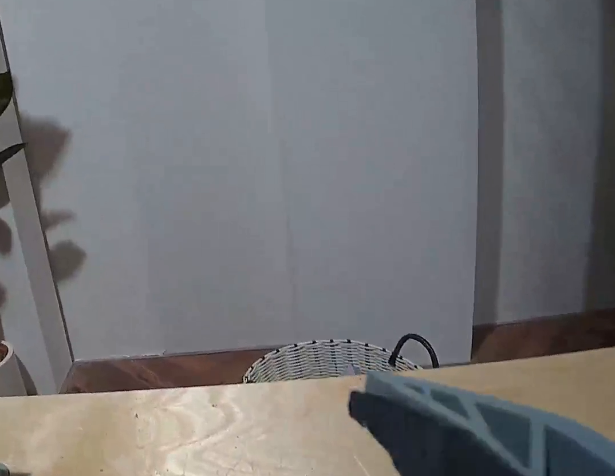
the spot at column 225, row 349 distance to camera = 1.9 metres
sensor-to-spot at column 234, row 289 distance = 1.8 metres
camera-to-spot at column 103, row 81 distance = 1.5 metres
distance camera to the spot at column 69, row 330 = 1.8 metres
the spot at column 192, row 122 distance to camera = 1.6 metres
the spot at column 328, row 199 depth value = 1.6 metres
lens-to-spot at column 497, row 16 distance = 1.6 metres
